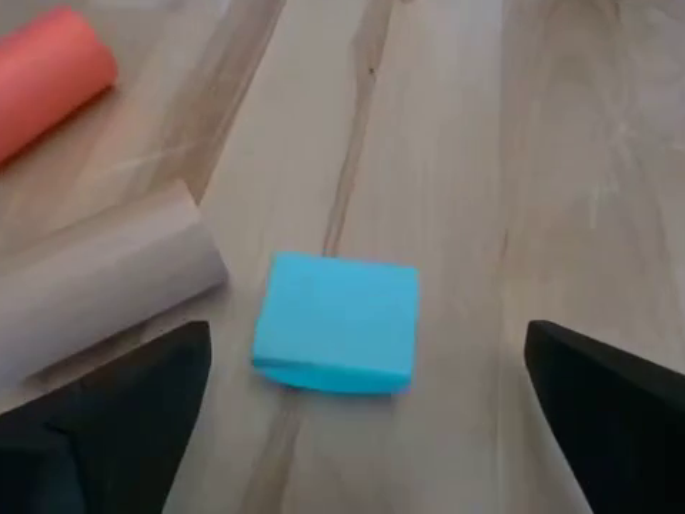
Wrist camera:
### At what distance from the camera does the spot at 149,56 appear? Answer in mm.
188mm

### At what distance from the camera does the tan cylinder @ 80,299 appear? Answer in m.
0.103m

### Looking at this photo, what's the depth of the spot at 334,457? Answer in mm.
107mm

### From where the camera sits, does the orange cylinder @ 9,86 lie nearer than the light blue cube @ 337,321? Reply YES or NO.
NO

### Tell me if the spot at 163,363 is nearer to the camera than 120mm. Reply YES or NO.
YES

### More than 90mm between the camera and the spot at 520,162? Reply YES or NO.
YES

